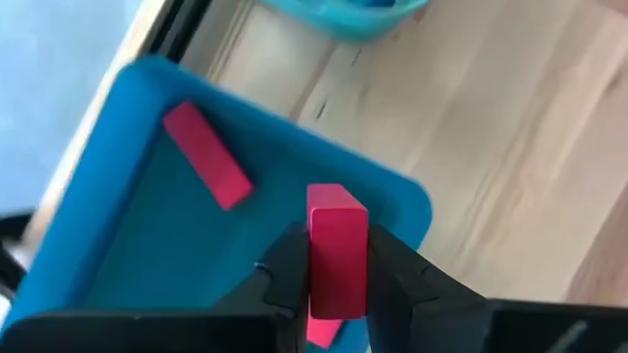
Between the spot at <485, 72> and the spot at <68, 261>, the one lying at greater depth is the spot at <485, 72>.
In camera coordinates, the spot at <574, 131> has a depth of 0.25 m.
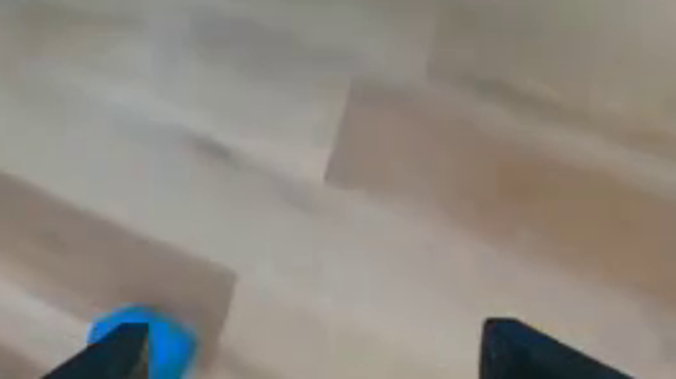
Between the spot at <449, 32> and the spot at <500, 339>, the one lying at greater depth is the spot at <449, 32>.
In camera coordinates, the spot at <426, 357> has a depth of 0.29 m.
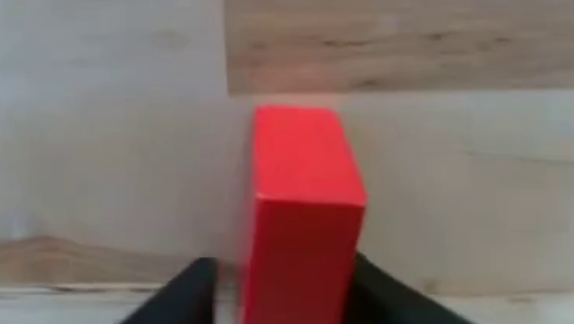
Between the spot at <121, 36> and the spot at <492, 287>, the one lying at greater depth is the spot at <492, 287>.
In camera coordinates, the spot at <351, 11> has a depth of 0.08 m.
